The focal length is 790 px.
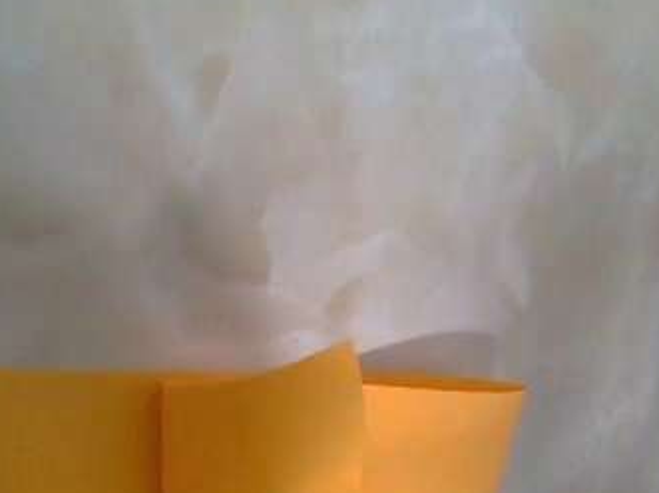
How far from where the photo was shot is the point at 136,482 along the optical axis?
0.076 metres

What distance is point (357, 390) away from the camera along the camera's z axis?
0.102m

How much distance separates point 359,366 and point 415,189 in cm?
2.6

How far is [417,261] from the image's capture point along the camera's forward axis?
0.372 feet

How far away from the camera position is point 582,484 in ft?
0.604

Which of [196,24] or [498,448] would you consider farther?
[498,448]

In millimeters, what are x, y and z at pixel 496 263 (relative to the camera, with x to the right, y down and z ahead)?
(27, 3, 132)

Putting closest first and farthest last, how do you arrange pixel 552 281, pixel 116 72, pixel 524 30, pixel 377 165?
pixel 116 72 < pixel 377 165 < pixel 524 30 < pixel 552 281

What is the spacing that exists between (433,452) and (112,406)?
6.3 centimetres

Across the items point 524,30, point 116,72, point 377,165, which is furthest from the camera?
point 524,30

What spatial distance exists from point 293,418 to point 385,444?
2.5 cm

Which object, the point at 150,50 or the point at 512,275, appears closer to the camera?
the point at 150,50

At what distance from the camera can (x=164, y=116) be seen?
0.075 m

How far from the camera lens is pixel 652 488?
0.232 meters

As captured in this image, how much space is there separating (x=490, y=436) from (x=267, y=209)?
6.9 cm

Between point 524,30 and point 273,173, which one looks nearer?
point 273,173

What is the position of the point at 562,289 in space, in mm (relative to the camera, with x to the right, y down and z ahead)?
(44, 9, 155)

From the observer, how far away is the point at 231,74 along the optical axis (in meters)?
0.081

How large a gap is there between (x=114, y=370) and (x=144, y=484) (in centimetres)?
1.3

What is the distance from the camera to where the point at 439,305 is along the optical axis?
0.120 meters

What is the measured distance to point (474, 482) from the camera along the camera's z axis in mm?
134

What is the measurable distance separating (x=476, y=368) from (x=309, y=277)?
5.0cm

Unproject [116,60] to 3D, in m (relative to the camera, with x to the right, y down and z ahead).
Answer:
(-0.019, -0.016, 0.070)
